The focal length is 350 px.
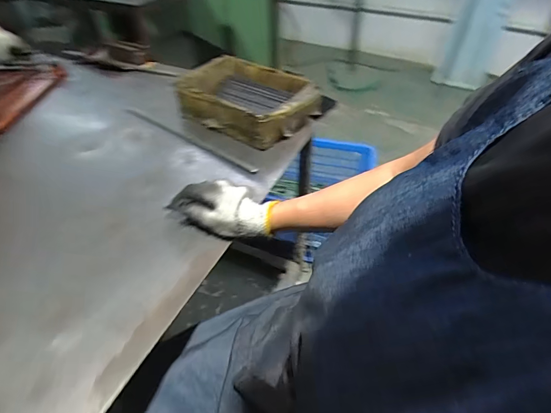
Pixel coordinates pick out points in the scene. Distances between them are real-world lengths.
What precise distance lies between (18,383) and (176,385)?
18.8 centimetres

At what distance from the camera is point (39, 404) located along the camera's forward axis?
0.356 metres

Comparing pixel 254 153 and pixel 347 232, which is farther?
pixel 254 153

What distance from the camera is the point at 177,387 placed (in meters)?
0.487

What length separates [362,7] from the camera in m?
1.971

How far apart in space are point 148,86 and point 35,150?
31.3 centimetres

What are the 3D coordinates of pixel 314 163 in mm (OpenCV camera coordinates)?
(155, -174, 1414)

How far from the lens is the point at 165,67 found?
94.6 centimetres

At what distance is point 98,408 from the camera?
1.191ft

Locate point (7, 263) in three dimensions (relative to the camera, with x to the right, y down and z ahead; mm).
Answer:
(-364, 77, 479)

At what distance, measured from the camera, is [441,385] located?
0.149 metres

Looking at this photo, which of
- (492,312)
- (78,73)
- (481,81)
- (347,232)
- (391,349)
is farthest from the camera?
(481,81)

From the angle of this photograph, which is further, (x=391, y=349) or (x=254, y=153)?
(x=254, y=153)

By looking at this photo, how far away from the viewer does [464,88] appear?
2.218 metres

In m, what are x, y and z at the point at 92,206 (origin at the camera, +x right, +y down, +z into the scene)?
(-0.291, 0.000, 0.560)

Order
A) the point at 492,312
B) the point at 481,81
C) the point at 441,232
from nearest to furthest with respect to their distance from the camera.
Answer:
1. the point at 492,312
2. the point at 441,232
3. the point at 481,81

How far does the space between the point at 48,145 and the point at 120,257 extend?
12.77 inches

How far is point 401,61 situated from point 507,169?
7.670ft

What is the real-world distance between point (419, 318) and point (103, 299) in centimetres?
39.0

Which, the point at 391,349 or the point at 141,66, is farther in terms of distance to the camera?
the point at 141,66

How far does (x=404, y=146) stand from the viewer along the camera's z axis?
1.906 meters

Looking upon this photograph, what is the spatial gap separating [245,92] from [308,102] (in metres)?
0.174

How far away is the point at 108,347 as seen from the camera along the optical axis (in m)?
0.392
